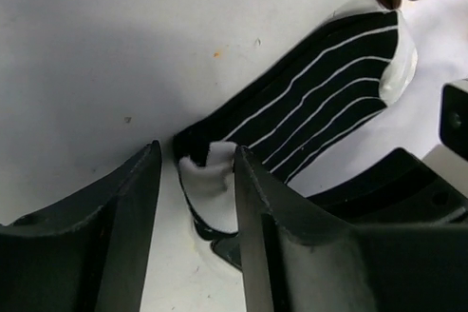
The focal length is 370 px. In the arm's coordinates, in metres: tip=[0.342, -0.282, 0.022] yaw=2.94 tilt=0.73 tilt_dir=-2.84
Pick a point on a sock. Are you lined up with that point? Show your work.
Sock: pixel (316, 96)
Going straight down, the gripper lands at: (183, 142)
Error right in the image ≈ 0.078 m
Error up in the image ≈ -0.002 m
Image right, in the arm's axes = (cos(yaw), sin(yaw)) = (cos(2.94), sin(2.94)) = (-0.980, 0.200)
Image up, in the arm's axes = (-sin(yaw), cos(yaw)) = (-0.200, -0.980)
Move = error right × image right + error up × image up = 0.078 × (-0.980, 0.200) + (-0.002) × (-0.200, -0.980) = (-0.076, 0.018) m
New position = tip + move = (0.342, -0.282) + (-0.076, 0.018) = (0.266, -0.264) m
Length of the move = √((-0.076)² + 0.018²) = 0.078 m
Lined up (within 0.02 m)? 0.078 ≥ 0.02, so no
